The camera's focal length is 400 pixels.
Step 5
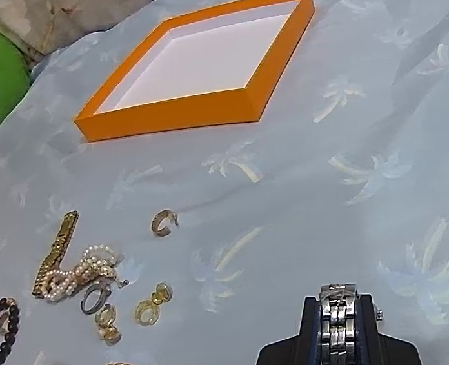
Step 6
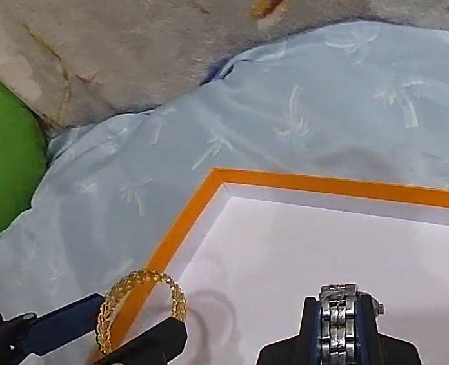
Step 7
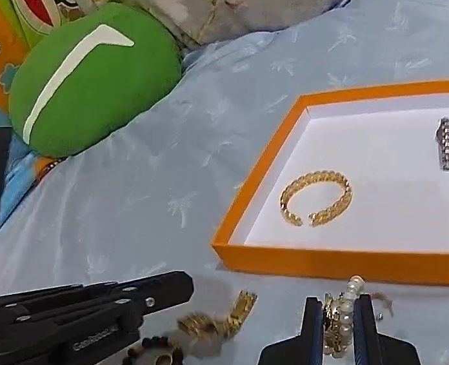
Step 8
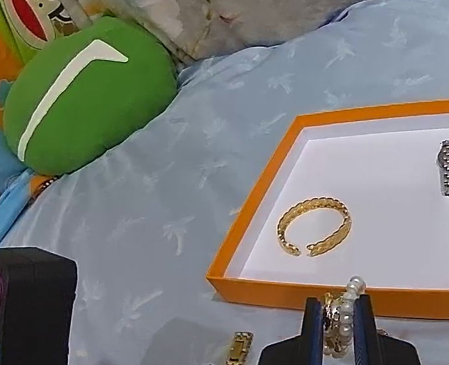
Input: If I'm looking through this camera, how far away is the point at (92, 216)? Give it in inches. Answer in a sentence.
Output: The distance from the camera to the point at (92, 216) is 20.4 in.
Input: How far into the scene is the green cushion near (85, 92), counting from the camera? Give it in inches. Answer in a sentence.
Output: The distance from the camera to the green cushion near (85, 92) comes out to 26.9 in.
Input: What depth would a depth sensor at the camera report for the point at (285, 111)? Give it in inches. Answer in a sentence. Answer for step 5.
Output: Relative to the camera, the point at (285, 111) sits at a depth of 11.9 in.
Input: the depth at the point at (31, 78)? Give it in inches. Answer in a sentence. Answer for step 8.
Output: The estimated depth of the point at (31, 78) from the camera is 28.1 in.
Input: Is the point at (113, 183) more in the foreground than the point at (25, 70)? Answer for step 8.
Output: Yes.
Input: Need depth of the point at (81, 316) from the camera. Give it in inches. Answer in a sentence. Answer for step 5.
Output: The point at (81, 316) lies at roughly 9.2 in from the camera.
